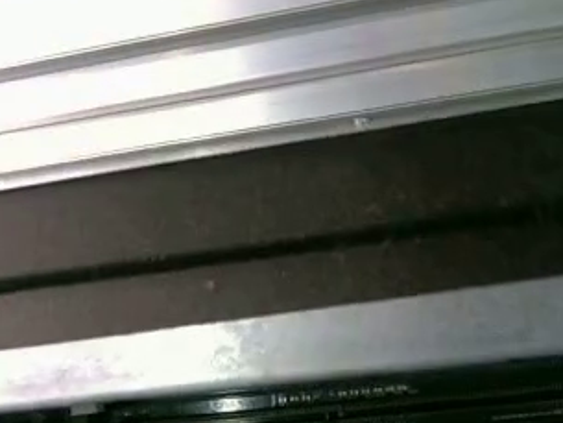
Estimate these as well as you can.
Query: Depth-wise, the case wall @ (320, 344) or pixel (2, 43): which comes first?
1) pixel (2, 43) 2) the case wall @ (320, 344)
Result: 2
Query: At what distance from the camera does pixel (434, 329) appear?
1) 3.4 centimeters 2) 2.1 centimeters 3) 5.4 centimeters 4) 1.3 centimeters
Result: 3
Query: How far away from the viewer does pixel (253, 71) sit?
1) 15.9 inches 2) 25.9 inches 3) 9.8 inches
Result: 3
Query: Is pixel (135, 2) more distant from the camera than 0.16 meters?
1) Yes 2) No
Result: 1
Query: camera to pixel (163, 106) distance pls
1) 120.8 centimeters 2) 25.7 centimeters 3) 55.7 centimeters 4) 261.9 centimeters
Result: 2
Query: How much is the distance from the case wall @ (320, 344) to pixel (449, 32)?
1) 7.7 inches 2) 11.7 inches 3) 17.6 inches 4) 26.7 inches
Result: 1
